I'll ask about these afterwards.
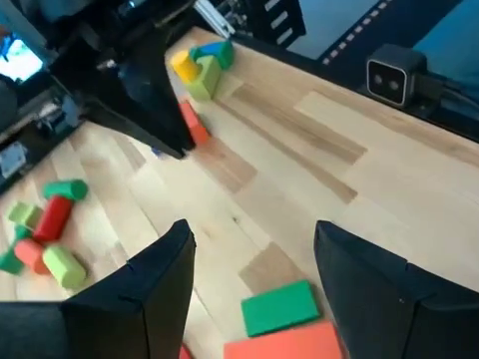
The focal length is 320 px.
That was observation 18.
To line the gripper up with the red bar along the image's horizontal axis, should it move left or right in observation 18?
Left.
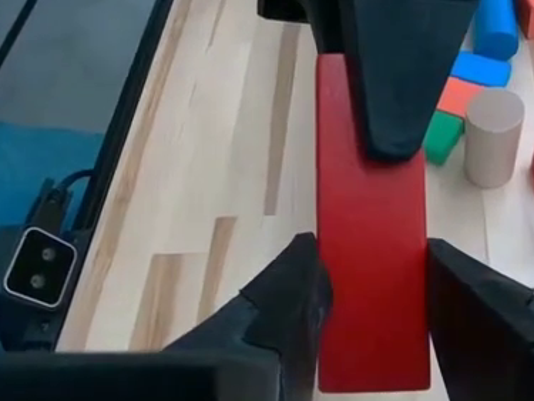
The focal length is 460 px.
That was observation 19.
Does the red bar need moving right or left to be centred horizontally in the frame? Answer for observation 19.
Left.
